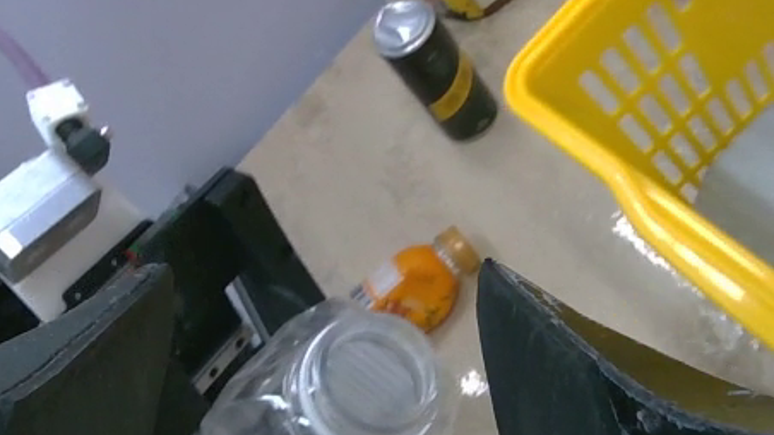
- Should a stitched panorama frame go on the right or left edge to reveal more space on the orange bottle located at (415, 286)'s side of the gripper?
- right
- Which sideways error, right or left from the camera's view, does the gripper have when the gold cap located at (449, 240) is the reference?
- left
